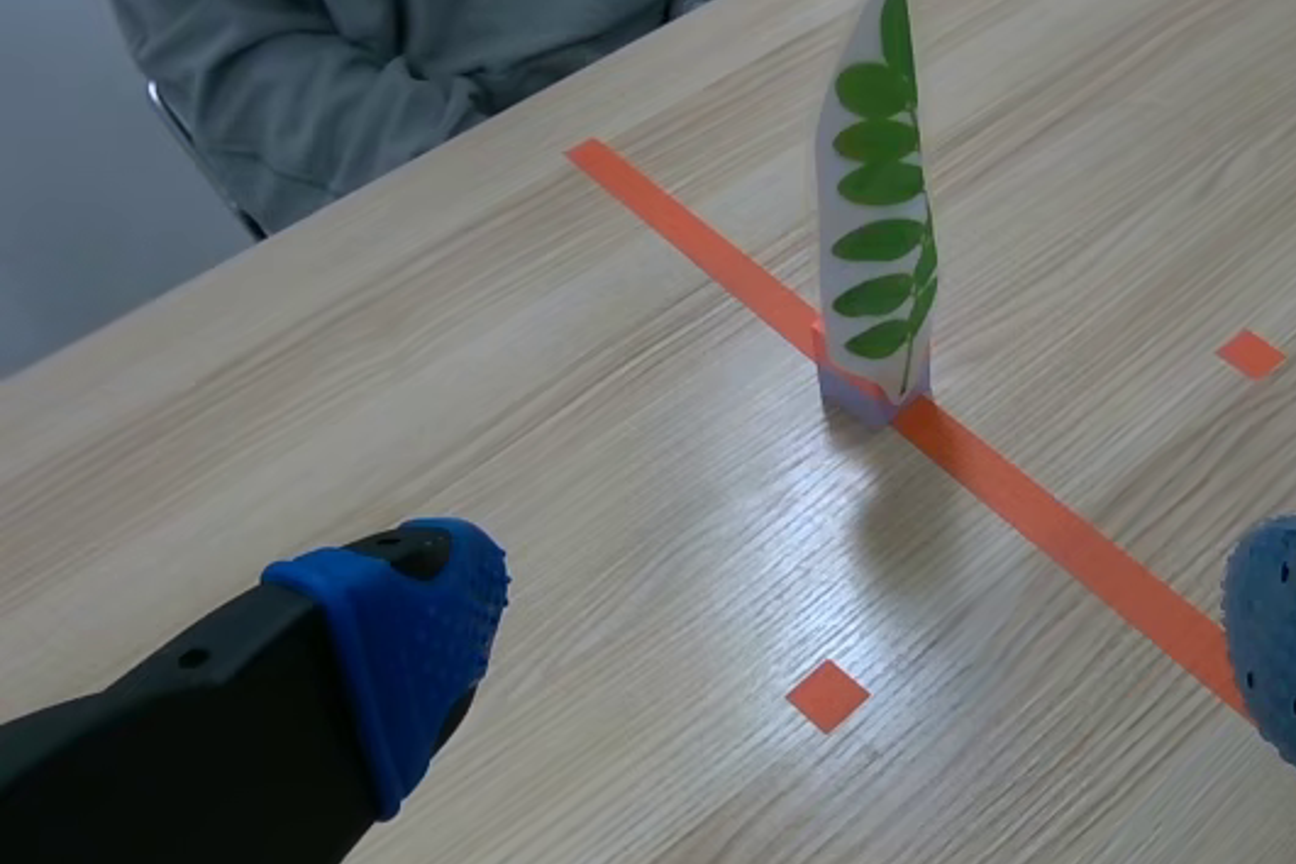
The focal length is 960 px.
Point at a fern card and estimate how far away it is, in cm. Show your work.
Position in the image: (874, 216)
Endpoints: (819, 188), (924, 184)
Size in pixels = √((924 - 819)² + (188 - 184)²) = 105 px
Actual size ≈ 3.2 cm
Distance = focal length · actual size / size in pixels = 960 · 3.2 / 105 = 29.3 cm
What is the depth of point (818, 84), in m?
0.483
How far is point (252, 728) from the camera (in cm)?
7.8
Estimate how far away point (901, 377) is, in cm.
34.7
